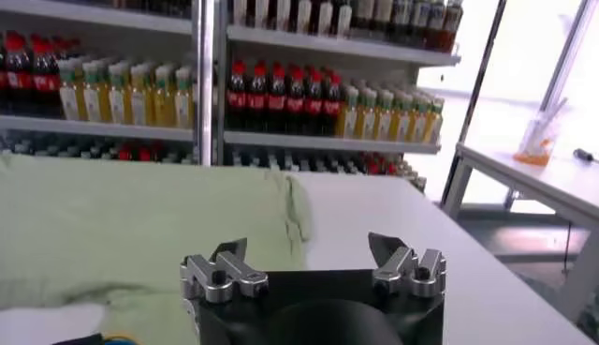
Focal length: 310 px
Has point (398, 16) got more than 2 m of space between it and the camera?

no

From this vantage point, how far off is point (555, 55)? Use m.

1.95

Could you estimate how far point (317, 68) is from the camera? Use m.

1.19

